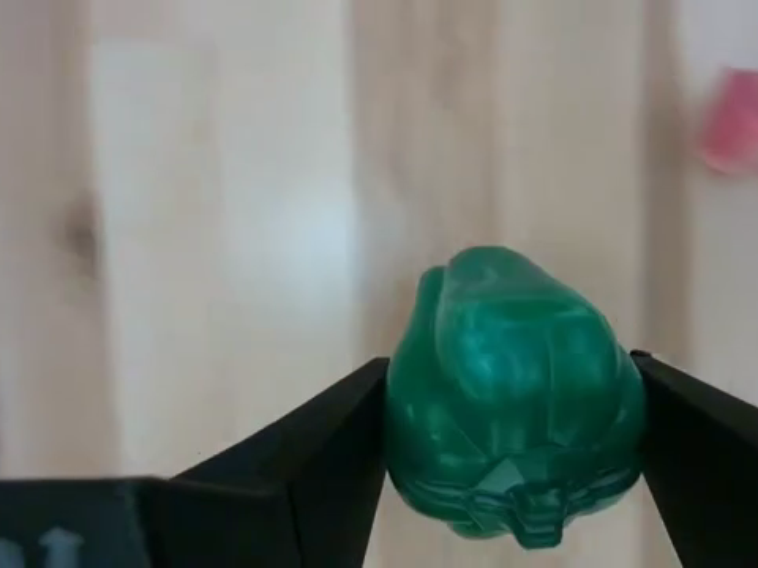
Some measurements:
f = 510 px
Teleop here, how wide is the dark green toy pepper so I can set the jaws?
44 millimeters.
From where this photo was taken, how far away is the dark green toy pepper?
77 millimeters.
